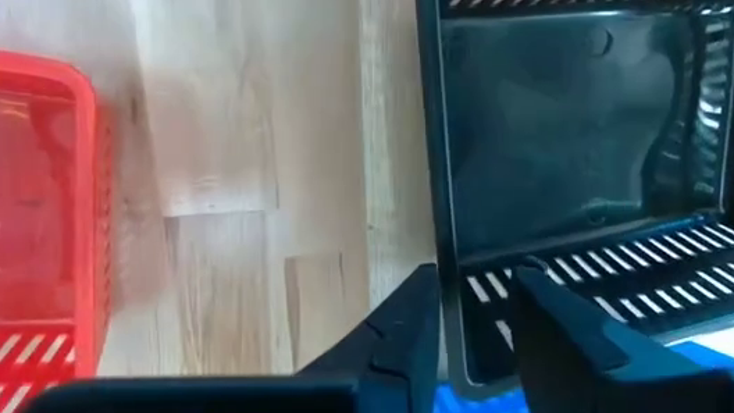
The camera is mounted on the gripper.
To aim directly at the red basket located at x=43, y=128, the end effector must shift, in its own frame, up.
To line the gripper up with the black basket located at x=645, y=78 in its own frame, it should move 9.0 centimetres to the right and 3.7 centimetres up.
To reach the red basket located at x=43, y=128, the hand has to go left.
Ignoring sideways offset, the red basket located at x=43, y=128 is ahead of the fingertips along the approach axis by 5.8 centimetres.
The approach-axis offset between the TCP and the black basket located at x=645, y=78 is 12.7 centimetres.
